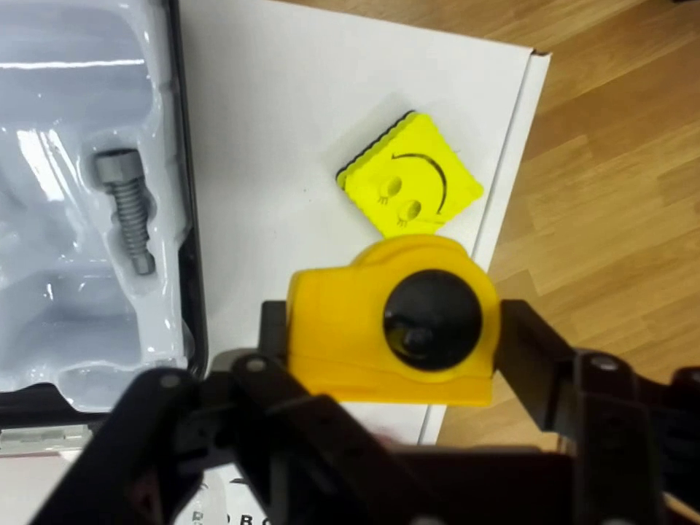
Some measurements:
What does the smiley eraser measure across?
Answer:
roughly 50 millimetres
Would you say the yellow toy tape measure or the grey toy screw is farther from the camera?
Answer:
the grey toy screw
